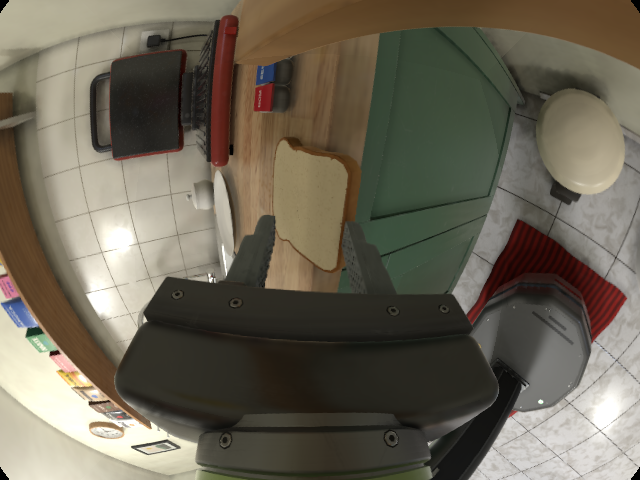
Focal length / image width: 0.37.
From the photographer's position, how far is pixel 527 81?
1.408 feet

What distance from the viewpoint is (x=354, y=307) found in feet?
0.239

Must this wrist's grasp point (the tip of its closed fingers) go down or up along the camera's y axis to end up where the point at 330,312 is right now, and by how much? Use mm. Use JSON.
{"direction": "down", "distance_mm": 29}

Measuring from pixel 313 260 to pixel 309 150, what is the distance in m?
0.095

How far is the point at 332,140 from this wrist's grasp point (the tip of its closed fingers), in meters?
0.075

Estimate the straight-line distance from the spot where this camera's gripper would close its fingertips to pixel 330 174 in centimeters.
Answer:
4.4

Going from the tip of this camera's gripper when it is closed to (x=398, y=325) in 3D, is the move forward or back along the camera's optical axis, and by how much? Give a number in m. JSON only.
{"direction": "back", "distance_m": 0.096}

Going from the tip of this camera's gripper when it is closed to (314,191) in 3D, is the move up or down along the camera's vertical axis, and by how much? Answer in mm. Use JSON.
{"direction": "up", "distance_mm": 32}

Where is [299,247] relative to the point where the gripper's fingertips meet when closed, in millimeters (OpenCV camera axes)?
(-12, 13, 59)

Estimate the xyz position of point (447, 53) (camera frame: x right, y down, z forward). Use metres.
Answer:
(0.200, -0.293, 0.251)

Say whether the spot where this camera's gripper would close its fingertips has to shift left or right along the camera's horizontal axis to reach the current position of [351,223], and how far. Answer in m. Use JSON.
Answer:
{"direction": "right", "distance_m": 0.028}

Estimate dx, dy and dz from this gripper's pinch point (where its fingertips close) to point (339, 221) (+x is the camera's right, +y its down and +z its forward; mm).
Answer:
(22, -7, 12)

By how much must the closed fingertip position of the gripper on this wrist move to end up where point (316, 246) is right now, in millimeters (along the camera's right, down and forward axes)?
(4, 12, 38)

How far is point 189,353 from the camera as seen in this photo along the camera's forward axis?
49mm

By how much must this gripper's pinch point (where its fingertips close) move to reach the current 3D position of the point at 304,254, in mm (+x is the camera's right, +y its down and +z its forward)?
(-7, 20, 54)

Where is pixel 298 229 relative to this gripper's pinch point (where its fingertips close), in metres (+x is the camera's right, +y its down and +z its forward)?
(-0.013, -0.003, 0.053)

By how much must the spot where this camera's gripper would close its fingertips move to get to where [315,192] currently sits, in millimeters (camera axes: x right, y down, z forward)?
(4, -31, 20)

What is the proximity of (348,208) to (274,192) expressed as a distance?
11.0 cm

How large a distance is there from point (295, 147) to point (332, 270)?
0.360ft

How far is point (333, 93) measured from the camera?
15.6 centimetres
